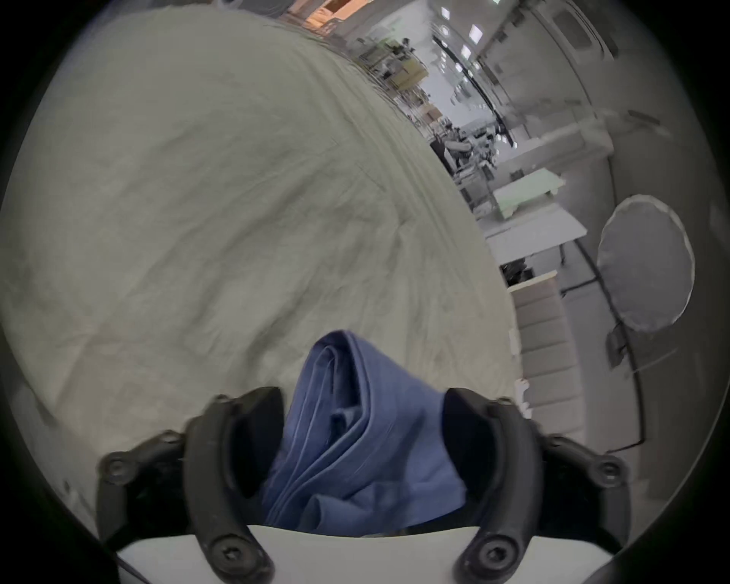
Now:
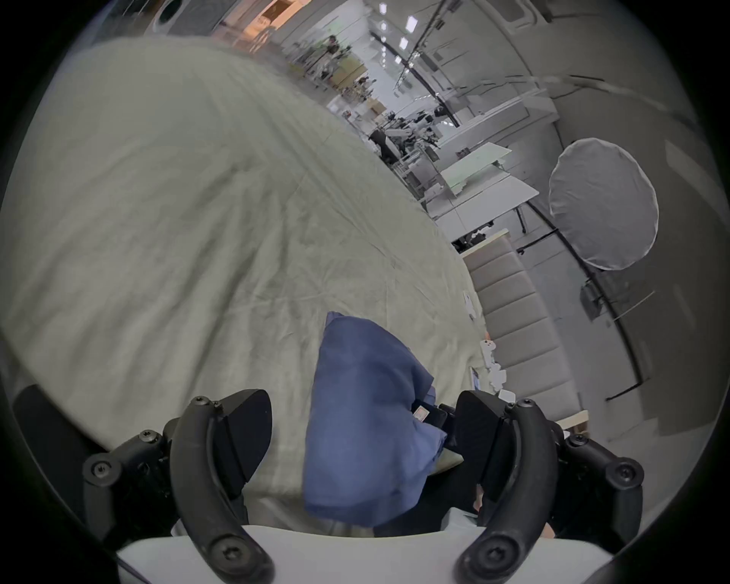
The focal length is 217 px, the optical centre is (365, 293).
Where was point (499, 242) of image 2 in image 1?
[546, 284]
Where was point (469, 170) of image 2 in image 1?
[522, 195]
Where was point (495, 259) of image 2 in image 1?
[540, 300]
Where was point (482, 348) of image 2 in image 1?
[515, 387]
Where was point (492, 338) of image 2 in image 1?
[526, 377]
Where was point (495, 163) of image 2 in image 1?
[548, 193]
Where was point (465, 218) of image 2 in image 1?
[512, 244]
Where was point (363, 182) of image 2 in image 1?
[457, 232]
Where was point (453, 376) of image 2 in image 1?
hidden
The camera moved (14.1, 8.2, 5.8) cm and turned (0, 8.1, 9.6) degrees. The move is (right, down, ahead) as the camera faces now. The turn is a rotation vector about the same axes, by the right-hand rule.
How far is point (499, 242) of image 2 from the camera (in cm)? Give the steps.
Same point in image 1: (546, 284)
Lens distortion: too large to triangulate
Estimated depth: about 120.4 cm
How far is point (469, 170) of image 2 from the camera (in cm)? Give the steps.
Same point in image 1: (522, 195)
Lens distortion: too large to triangulate
Estimated depth: about 335.6 cm
